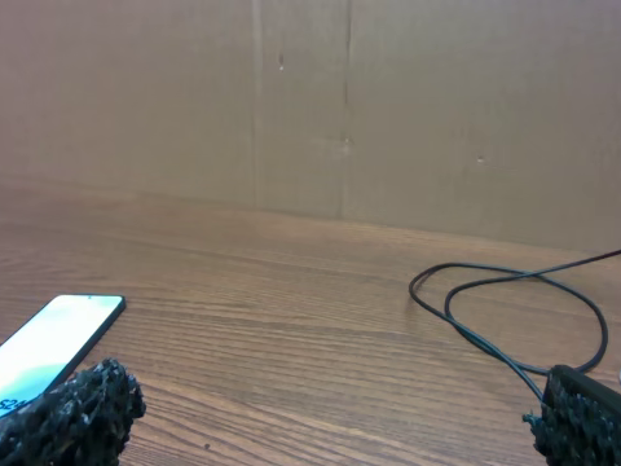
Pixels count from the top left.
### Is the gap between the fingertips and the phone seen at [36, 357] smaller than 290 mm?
no

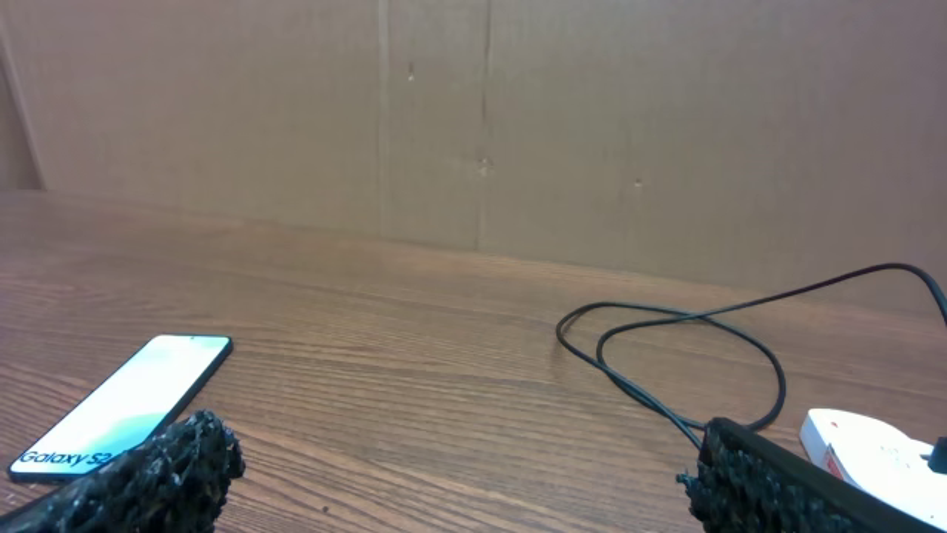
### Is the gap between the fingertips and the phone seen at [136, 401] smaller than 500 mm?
yes

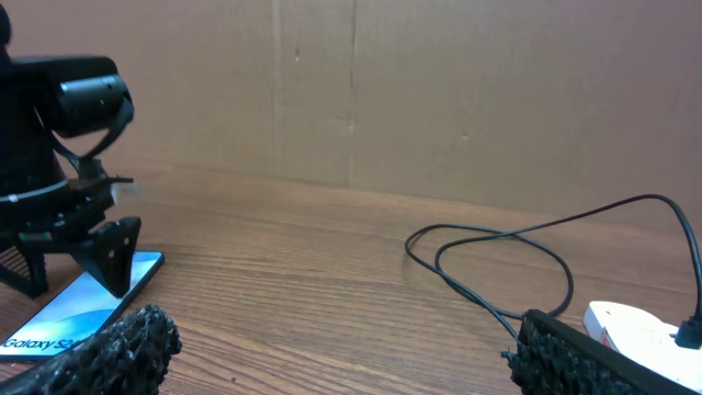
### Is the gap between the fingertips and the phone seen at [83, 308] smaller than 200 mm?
no

